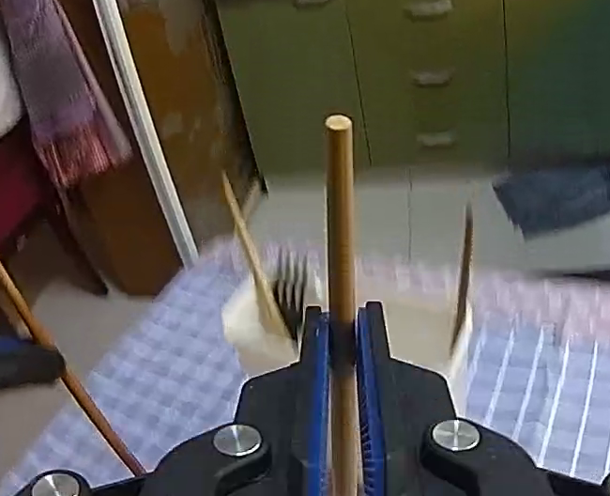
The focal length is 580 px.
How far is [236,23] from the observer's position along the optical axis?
1.69 meters

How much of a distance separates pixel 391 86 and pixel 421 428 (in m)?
1.76

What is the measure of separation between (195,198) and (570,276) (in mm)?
1073

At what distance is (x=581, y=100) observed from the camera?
64.94 inches

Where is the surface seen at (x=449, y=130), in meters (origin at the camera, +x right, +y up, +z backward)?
(0.470, 0.378, -1.807)

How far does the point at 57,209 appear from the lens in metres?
1.63

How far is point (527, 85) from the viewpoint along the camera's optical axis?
165.2 cm

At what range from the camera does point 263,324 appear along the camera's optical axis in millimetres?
375

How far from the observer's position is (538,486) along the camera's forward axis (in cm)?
6.8

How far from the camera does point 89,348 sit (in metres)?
1.64

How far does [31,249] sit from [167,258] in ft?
2.81

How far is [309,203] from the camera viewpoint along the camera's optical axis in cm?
202.2

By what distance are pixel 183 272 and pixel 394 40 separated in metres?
1.25

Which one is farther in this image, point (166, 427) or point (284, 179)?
point (284, 179)

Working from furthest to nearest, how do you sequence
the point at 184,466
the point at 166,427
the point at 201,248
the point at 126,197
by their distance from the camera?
the point at 201,248 > the point at 126,197 > the point at 166,427 > the point at 184,466

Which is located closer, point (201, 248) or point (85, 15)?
point (85, 15)

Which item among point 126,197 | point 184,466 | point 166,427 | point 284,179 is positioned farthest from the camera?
point 284,179

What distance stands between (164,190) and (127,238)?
291 mm

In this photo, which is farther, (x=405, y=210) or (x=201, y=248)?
(x=405, y=210)

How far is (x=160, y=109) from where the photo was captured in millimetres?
1398

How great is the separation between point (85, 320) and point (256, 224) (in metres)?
0.66

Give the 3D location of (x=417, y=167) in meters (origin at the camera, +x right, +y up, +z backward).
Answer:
(0.381, 0.270, -1.926)

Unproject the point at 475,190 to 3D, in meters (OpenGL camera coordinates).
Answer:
(0.579, 0.191, -1.904)
